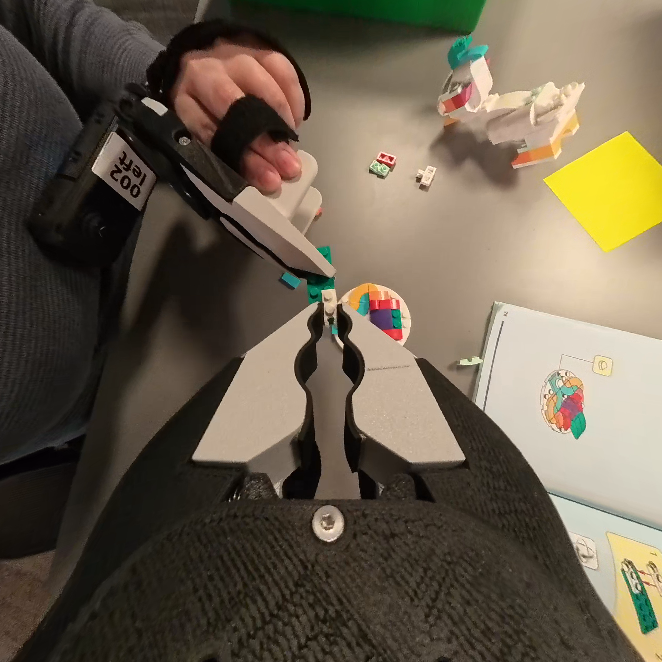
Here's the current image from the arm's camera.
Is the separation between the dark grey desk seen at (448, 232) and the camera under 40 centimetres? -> Yes.
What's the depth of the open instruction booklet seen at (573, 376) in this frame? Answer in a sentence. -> From the lens, the open instruction booklet seen at (573, 376) is about 20.4 centimetres away.
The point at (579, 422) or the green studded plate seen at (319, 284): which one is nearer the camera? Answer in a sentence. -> Between the point at (579, 422) and the green studded plate seen at (319, 284), the one that comes first in depth is the green studded plate seen at (319, 284).
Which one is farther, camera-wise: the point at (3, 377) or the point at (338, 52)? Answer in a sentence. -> Depth comparison of the point at (3, 377) and the point at (338, 52): the farther is the point at (338, 52).
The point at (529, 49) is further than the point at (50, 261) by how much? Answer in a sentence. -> Compared with the point at (50, 261), the point at (529, 49) is farther from the lens by 7.3 centimetres.
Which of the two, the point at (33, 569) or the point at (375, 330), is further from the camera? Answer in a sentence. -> Between the point at (375, 330) and the point at (33, 569), the one that lies farther from the camera is the point at (33, 569).
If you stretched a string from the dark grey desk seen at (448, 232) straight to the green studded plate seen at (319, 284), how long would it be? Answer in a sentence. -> The real-world distance between the dark grey desk seen at (448, 232) and the green studded plate seen at (319, 284) is approximately 14.1 centimetres.
